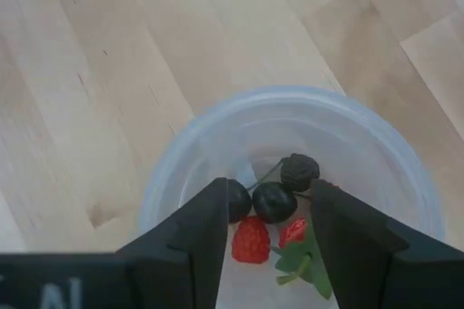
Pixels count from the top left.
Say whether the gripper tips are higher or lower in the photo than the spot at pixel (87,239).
Higher
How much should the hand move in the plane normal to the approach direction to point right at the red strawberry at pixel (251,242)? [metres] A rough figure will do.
Left 0.01 metres, down 0.05 metres
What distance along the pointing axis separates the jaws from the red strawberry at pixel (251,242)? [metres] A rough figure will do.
Approx. 0.03 metres
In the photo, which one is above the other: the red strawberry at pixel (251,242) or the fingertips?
The fingertips
